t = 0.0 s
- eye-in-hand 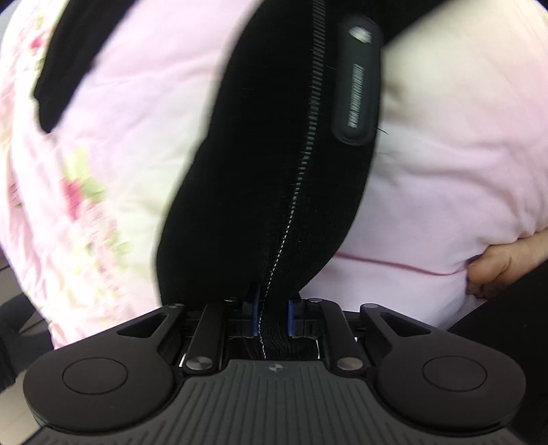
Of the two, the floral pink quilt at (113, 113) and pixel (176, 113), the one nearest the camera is pixel (176, 113).
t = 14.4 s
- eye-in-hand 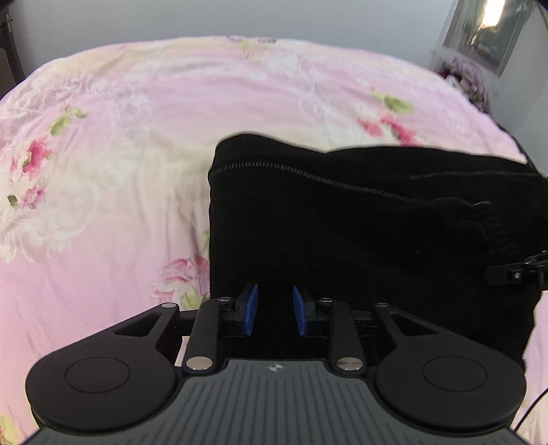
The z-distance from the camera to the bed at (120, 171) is 25 cm.
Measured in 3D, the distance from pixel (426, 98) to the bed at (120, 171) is 57 cm.
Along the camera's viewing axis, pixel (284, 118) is 32 cm out.
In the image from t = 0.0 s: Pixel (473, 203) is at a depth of 13 cm.
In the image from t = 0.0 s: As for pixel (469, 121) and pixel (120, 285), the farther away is pixel (120, 285).
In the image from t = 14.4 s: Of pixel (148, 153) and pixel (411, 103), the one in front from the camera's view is pixel (148, 153).
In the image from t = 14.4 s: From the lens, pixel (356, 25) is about 123 cm away.
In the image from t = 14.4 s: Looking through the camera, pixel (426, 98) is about 42 cm away.
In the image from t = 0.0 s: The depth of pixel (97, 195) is 25 cm.
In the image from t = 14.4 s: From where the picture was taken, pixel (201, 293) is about 20 cm away.
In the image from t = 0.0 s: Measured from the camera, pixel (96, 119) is 23 cm away.
